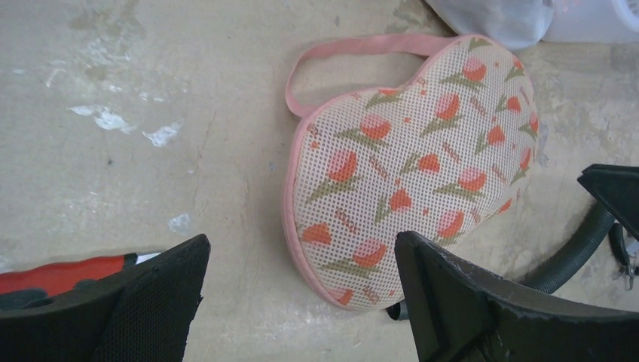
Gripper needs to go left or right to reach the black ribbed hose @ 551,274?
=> right
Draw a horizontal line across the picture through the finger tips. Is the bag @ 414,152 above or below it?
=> above
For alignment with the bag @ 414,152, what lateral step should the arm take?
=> right: 0.084 metres
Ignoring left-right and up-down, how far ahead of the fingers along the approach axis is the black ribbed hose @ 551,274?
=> roughly 0.085 metres
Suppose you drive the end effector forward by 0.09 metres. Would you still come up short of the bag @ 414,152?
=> yes
